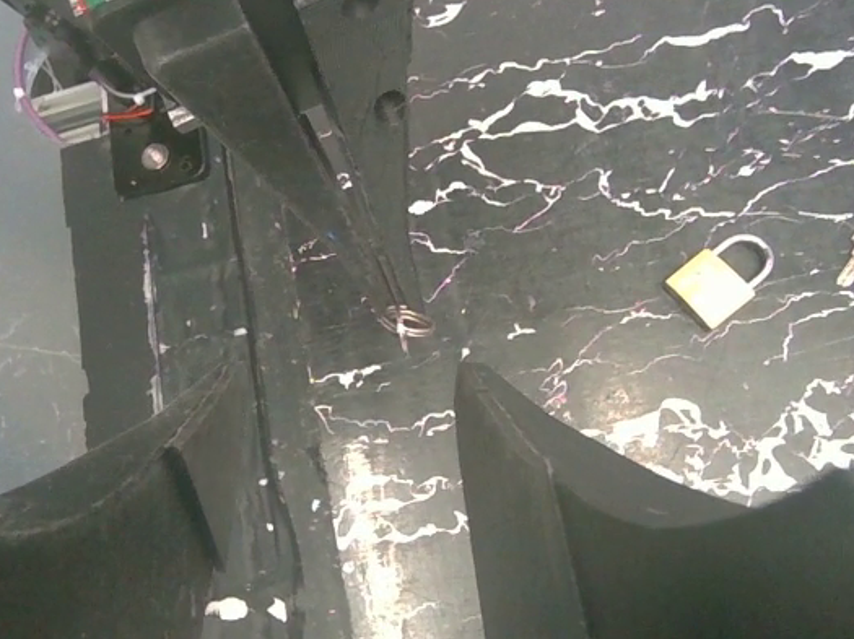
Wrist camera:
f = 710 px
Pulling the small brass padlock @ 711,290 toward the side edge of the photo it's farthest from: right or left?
Left
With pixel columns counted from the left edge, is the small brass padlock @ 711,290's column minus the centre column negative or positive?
Positive
